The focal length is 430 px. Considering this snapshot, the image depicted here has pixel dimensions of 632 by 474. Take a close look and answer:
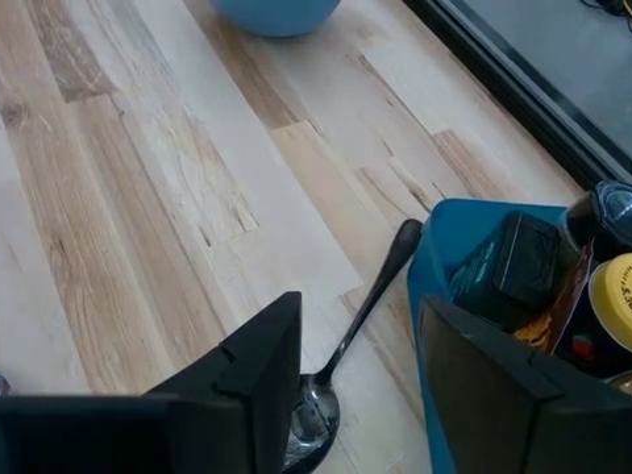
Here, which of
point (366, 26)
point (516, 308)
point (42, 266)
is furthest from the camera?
point (366, 26)

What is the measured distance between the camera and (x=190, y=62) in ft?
1.24

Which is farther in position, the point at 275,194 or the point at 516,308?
the point at 275,194

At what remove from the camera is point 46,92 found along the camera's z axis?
0.34 m

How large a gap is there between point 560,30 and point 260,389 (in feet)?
8.80

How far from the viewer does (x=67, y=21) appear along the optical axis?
0.38 metres

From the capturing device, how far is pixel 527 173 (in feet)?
1.21

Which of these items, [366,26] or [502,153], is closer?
[502,153]

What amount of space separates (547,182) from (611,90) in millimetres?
2084

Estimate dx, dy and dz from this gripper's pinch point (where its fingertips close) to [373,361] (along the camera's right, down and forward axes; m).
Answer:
(0.024, 0.059, 0.159)

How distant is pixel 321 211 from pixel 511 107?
8.88 inches

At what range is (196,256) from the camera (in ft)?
0.94

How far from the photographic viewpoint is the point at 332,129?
0.36 m

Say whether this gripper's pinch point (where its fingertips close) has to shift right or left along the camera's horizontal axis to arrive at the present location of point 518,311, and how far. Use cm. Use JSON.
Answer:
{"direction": "right", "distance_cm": 9.1}

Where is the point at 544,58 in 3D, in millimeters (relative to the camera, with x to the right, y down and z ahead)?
(1095, -854, 2027)

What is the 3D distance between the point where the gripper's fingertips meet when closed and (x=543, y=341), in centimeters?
11.3

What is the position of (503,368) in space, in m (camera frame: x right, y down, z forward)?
(0.029, 0.020, 0.066)

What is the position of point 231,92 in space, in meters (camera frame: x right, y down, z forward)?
(-0.072, -0.123, 0.367)

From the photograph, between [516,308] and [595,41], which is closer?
[516,308]

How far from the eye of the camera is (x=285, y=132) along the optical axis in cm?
35.3

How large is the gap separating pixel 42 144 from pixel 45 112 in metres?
0.03

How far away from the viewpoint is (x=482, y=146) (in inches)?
14.93

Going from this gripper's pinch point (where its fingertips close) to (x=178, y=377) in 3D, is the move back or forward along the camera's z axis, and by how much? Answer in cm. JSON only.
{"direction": "back", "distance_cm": 4.4}

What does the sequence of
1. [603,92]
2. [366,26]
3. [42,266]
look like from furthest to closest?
[603,92] → [366,26] → [42,266]

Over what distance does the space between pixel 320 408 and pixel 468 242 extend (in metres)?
0.14

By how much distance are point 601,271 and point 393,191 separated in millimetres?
166

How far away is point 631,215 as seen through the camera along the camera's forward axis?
8.47 inches
